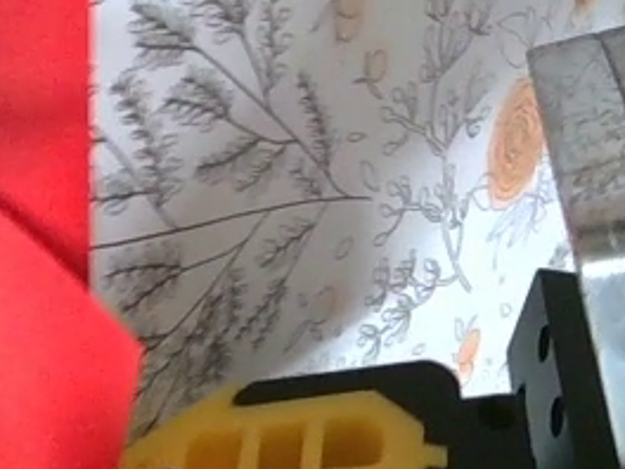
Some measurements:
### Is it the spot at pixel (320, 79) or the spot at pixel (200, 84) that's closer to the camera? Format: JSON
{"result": "spot at pixel (200, 84)"}

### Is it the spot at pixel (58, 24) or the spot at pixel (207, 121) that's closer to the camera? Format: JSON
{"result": "spot at pixel (58, 24)"}

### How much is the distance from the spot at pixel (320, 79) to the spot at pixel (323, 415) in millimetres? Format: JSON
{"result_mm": 67}

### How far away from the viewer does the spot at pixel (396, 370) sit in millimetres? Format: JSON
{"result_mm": 161}

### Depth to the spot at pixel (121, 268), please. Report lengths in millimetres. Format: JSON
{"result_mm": 153}

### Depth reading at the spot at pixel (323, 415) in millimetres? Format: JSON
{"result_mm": 156}

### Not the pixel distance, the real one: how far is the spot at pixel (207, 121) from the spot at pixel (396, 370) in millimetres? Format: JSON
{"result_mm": 53}

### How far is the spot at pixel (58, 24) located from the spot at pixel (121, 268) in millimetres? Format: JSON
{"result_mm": 48}

